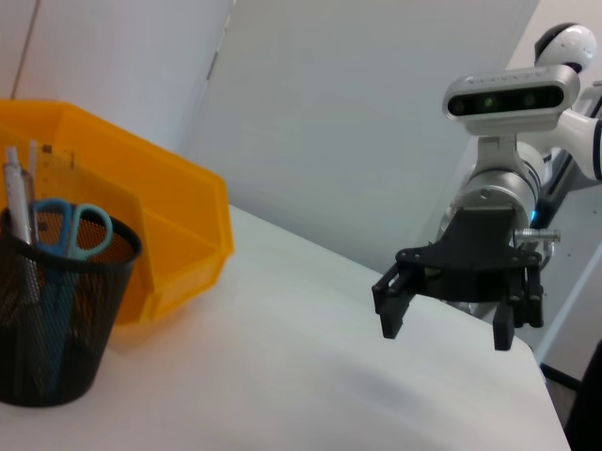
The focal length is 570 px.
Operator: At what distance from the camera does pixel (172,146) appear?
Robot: From the look of it, pixel (172,146) is 86.9 centimeters from the camera.
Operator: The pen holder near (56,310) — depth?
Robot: The pen holder near (56,310) appears at a camera distance of 32.5 centimeters.
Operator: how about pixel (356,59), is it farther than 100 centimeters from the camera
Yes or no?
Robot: No
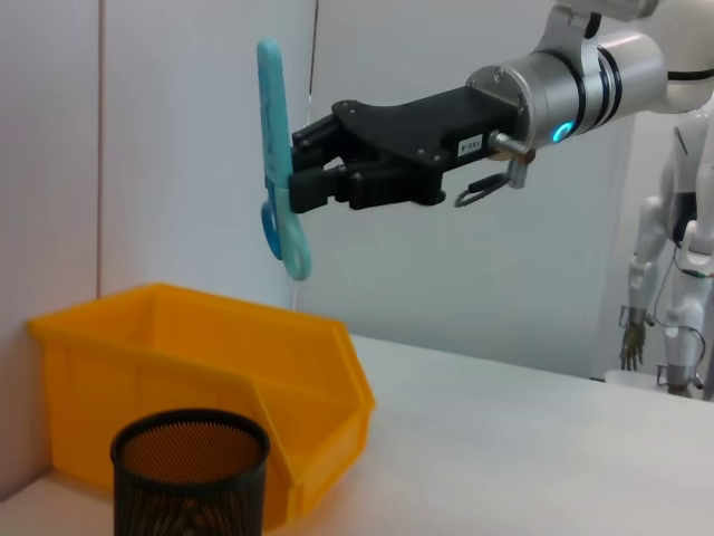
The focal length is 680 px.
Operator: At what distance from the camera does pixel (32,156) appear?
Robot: From the look of it, pixel (32,156) is 45.3 centimeters from the camera.
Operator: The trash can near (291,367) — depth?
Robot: The trash can near (291,367) appears at a camera distance of 54.6 centimeters.
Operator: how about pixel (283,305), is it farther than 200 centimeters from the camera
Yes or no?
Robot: No
